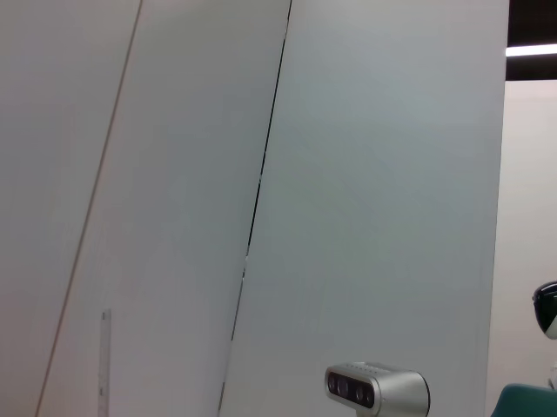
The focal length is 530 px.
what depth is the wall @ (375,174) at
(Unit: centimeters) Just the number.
89.9
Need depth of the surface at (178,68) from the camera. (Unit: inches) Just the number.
27.5
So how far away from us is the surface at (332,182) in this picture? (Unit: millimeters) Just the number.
920
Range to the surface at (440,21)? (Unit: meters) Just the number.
0.932
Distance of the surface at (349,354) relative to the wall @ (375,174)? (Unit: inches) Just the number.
11.8
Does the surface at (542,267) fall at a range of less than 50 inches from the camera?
no
